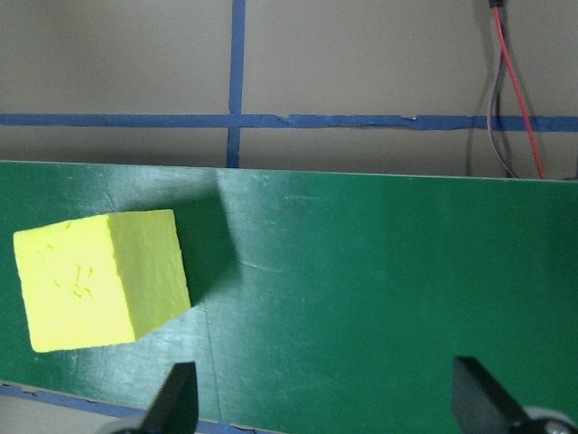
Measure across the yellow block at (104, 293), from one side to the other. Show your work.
Physical size ~ 6.2 cm
Opposite edges: (90, 216), (114, 344)
Size in pixels = sqrt((114 - 90)**2 + (344 - 216)**2) = 130 px
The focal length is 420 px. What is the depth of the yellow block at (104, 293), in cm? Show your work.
Distance = focal length * physical size / size in pixels = 420 * 6.2 / 130 = 20.0 cm
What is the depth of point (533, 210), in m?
0.21
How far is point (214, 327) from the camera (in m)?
0.25
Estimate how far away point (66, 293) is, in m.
0.20
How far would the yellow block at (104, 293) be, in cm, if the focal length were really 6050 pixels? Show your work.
Distance = focal length * physical size / size in pixels = 6050 * 6.2 / 130 = 288.5 cm
